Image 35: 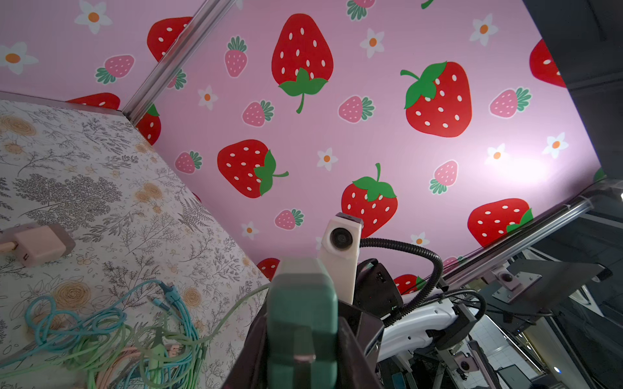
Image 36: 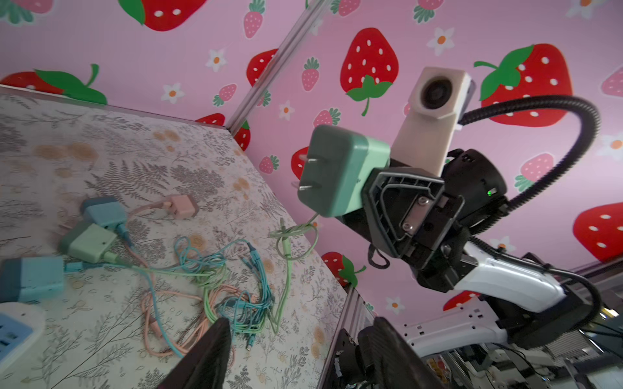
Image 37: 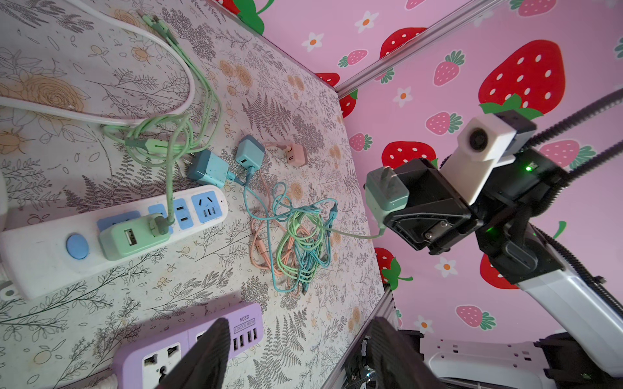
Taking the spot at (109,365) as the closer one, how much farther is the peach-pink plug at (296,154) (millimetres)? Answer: How much farther the peach-pink plug at (296,154) is than the spot at (109,365) from the camera: 268 millimetres.
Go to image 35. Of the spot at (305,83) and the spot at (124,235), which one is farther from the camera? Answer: Between the spot at (305,83) and the spot at (124,235), the one that lies farther from the camera is the spot at (305,83).
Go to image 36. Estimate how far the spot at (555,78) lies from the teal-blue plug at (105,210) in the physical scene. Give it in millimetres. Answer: The real-world distance between the teal-blue plug at (105,210) and the spot at (555,78) is approximately 921 millimetres.
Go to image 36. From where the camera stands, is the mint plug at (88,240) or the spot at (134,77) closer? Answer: Of the spot at (134,77) and the mint plug at (88,240), the one nearer the lens is the mint plug at (88,240).
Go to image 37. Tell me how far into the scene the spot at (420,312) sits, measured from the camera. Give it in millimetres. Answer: The distance from the camera to the spot at (420,312) is 752 millimetres.
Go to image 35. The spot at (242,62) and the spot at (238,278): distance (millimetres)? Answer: The real-world distance between the spot at (242,62) and the spot at (238,278) is approximately 545 millimetres.
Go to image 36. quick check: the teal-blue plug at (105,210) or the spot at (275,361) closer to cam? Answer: For the teal-blue plug at (105,210) versus the spot at (275,361), closer to the camera is the teal-blue plug at (105,210).
